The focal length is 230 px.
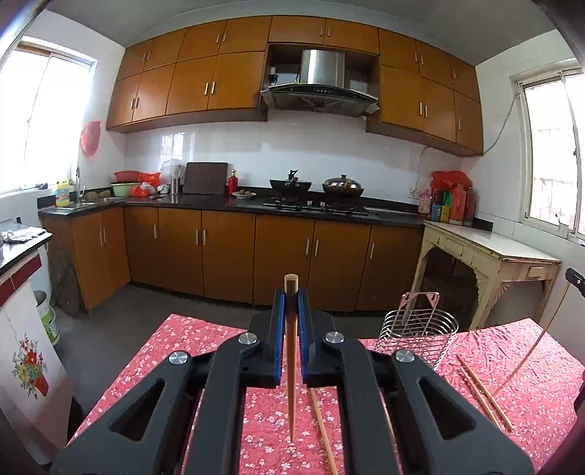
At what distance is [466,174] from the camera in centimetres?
171.3

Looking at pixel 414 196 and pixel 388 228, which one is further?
pixel 414 196

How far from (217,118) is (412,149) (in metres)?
1.790

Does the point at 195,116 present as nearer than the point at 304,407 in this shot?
No

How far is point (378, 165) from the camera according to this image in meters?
1.848

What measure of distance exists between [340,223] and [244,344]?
4.554ft

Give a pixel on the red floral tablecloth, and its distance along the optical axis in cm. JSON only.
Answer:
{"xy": [172, 334], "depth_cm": 39.9}

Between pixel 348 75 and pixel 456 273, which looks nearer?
pixel 456 273

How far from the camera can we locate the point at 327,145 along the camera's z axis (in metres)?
1.827

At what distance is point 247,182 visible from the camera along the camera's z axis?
1.922 meters

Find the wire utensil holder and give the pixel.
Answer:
[419, 335]

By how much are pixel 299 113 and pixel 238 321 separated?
5.729 ft

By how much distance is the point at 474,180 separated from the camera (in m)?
1.592

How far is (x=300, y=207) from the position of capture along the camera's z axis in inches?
59.39

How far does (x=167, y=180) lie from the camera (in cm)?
184.8

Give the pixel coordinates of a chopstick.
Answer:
(291, 365)

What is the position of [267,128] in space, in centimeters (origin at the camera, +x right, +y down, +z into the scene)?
(-21.4, -96.0, 180.8)

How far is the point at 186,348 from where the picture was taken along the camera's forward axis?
0.370 meters

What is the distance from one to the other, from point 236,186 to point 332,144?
0.912m

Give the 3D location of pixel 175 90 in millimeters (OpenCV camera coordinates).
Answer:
(-961, -1218, 1390)
